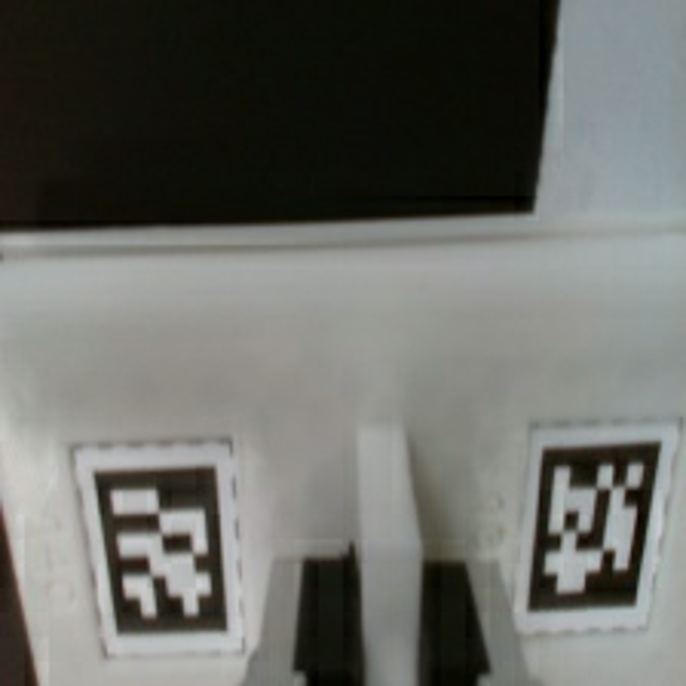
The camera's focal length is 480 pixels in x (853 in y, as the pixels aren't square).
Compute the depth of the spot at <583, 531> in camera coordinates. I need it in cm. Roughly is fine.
~11cm.
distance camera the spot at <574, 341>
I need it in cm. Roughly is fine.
~10cm.
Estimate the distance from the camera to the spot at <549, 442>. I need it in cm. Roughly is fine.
~11cm.
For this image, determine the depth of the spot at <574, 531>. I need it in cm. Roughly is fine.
~11cm.
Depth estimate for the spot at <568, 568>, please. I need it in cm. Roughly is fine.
~12cm.
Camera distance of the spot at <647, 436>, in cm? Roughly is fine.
~11cm.
